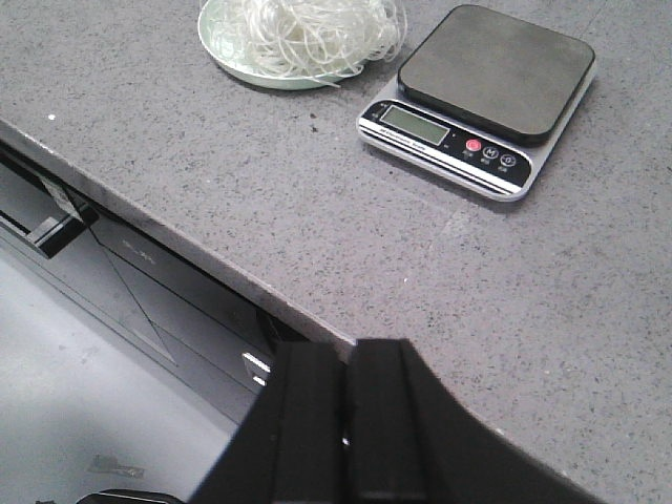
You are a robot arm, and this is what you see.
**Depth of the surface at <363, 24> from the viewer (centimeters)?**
44.7 centimeters

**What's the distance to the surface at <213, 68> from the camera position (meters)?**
0.496 meters

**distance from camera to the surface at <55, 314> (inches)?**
52.1 inches

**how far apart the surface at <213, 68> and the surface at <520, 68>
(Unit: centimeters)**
27.9 centimeters

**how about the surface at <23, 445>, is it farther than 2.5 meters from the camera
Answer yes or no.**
no

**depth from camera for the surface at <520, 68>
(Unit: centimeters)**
44.2 centimeters

